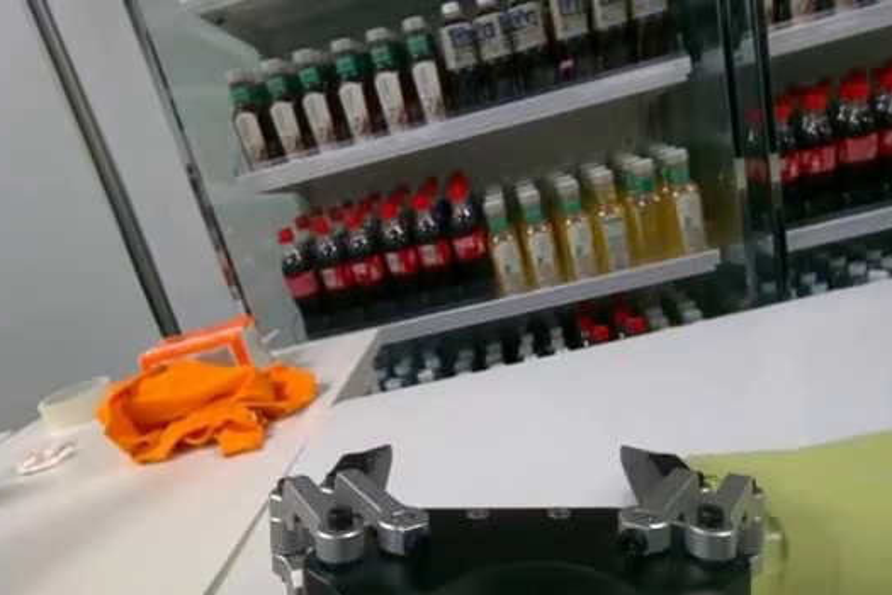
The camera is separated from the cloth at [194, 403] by 666 millimetres.
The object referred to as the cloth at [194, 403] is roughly 240 millimetres long.
